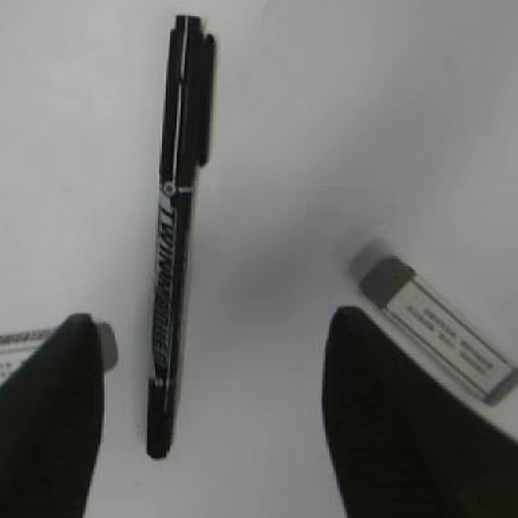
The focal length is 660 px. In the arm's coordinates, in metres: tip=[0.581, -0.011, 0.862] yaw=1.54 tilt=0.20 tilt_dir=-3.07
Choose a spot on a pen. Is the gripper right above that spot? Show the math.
Pen: pixel (180, 224)
Where the gripper would land: (218, 240)
Gap right in the picture ≈ -0.012 m
Gap up in the picture ≈ 0.007 m
Picture right, in the arm's axes = (cos(yaw), sin(yaw)) = (cos(1.54), sin(1.54)) = (0.031, 1.000)
Picture up, in the arm's axes = (-sin(yaw), cos(yaw)) = (-1.000, 0.031)
Move = gap right × picture right + gap up × picture up = -0.012 × (0.031, 1.000) + 0.007 × (-1.000, 0.031) = (-0.007, -0.012) m
Target = tip + move = (0.581, -0.011) + (-0.007, -0.012) = (0.574, -0.023) m
Distance to move = √((-0.007)² + (-0.012)²) = 0.014 m
Lined up (within 0.02 m)? 0.014 < 0.02, so yes
